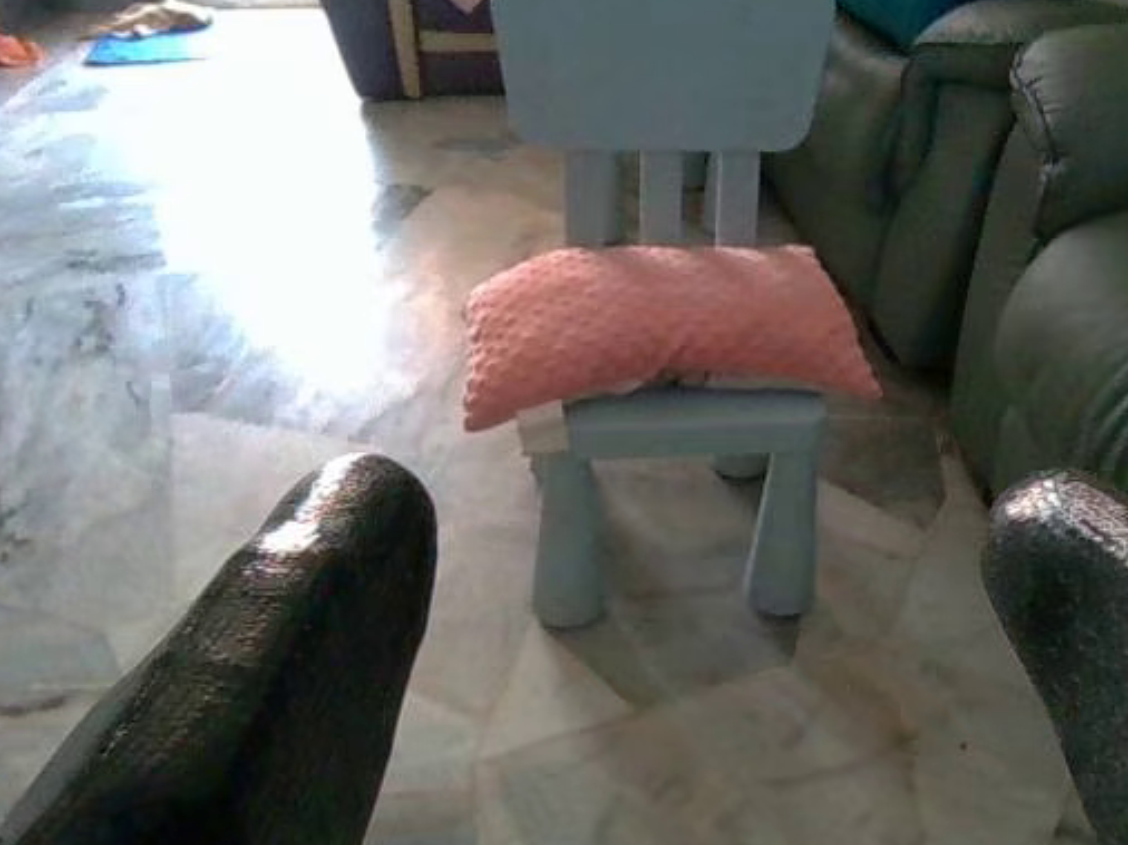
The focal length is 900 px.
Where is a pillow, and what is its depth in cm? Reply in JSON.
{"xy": [569, 324], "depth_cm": 92.2}
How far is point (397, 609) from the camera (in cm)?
9.1
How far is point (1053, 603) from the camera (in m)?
0.090
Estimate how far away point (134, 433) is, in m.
1.344
